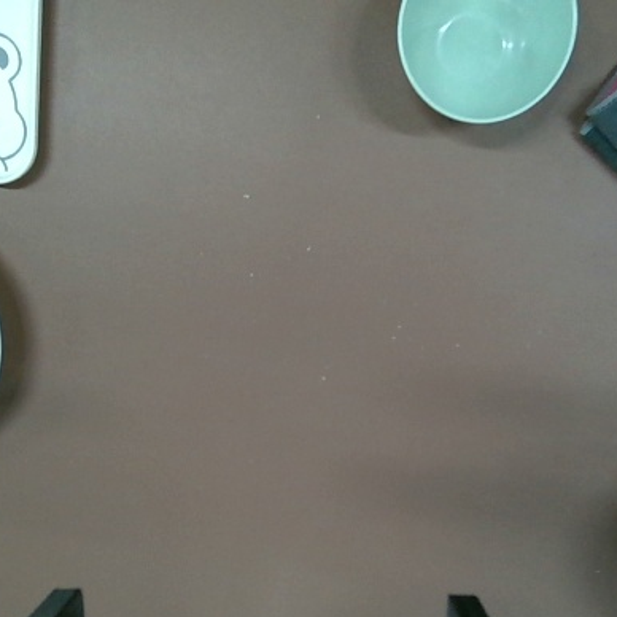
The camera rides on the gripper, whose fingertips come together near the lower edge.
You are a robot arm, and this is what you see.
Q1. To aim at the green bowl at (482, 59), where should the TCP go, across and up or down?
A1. Approximately 0.142 metres to the right and 0.267 metres up.

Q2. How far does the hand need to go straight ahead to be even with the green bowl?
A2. 0.325 metres or so.

